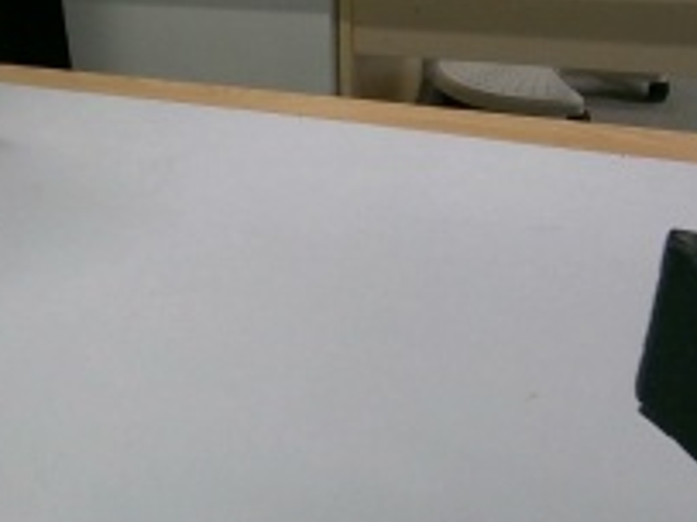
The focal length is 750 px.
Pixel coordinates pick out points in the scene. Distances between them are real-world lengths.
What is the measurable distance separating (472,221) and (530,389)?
0.120 metres

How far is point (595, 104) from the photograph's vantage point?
192.8 centimetres

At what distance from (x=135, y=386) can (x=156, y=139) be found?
248 mm

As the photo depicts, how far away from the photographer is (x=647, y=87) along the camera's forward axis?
78.40 inches

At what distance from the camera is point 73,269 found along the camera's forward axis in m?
0.349

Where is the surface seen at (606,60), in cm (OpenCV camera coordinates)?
(44.7, -36.0, 140.6)

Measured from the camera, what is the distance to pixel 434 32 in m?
1.504

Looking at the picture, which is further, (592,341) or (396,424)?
(592,341)

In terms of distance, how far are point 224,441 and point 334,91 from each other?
144.6cm

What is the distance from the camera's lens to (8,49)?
153.4cm

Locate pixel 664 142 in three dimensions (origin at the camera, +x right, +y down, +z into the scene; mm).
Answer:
(182, -71, 477)

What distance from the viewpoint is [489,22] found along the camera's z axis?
1453mm

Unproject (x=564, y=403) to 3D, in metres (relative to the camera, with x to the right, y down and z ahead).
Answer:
(0.072, 0.048, 0.278)

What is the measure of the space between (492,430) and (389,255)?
113mm

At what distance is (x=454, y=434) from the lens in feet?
0.871

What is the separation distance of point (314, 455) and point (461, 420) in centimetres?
5.3

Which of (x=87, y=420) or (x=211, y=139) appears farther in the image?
(x=211, y=139)

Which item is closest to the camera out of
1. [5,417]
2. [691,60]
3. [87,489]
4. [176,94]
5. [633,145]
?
[87,489]

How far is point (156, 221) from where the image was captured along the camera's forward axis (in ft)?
1.272

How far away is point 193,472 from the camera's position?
0.246m

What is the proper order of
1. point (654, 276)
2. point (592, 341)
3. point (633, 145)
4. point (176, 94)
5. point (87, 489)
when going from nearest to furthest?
point (87, 489), point (592, 341), point (654, 276), point (633, 145), point (176, 94)

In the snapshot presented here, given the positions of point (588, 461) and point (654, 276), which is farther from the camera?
point (654, 276)

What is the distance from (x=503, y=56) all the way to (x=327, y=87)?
1.219 feet
